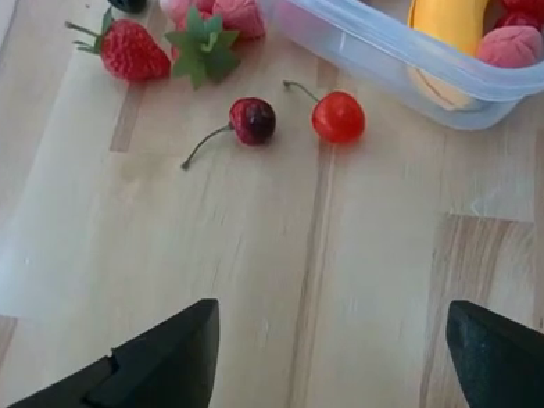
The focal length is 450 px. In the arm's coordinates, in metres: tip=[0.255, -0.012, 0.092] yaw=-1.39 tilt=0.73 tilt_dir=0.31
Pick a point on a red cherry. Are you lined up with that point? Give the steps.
Red cherry: at (337, 115)
Where the gripper would land if lowered vertically: (342, 361)
Offset right in the picture ~ 0.003 m
Offset up in the picture ~ 0.109 m
Picture right, in the arm's axes = (cos(yaw), sin(yaw)) = (cos(-1.39), sin(-1.39)) = (0.180, -0.984)
Picture up, in the arm's axes = (-sin(yaw), cos(yaw)) = (0.984, 0.180)
Move = offset right * picture right + offset up * picture up = 0.003 * (0.180, -0.984) + 0.109 * (0.984, 0.180) = (0.108, 0.017) m
Goal = tip + move = (0.255, -0.012) + (0.108, 0.017) = (0.363, 0.005) m
Length of the move = sqrt(0.108**2 + 0.017**2) = 0.109 m
Lined up (within 0.02 m)? 0.109 >= 0.02, so no
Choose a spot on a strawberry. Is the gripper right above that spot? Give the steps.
Strawberry: at (133, 57)
Where the gripper would land if lowered vertically: (342, 361)
Offset right in the picture ~ -0.104 m
Offset up in the picture ~ 0.156 m
Picture right, in the arm's axes = (cos(yaw), sin(yaw)) = (cos(-1.39), sin(-1.39)) = (0.180, -0.984)
Picture up, in the arm's axes = (-sin(yaw), cos(yaw)) = (0.984, 0.180)
Move = offset right * picture right + offset up * picture up = -0.104 * (0.180, -0.984) + 0.156 * (0.984, 0.180) = (0.135, 0.130) m
Goal = tip + move = (0.255, -0.012) + (0.135, 0.130) = (0.390, 0.118) m
Length of the move = sqrt(0.135**2 + 0.130**2) = 0.187 m
Lined up (within 0.02 m)? 0.187 >= 0.02, so no
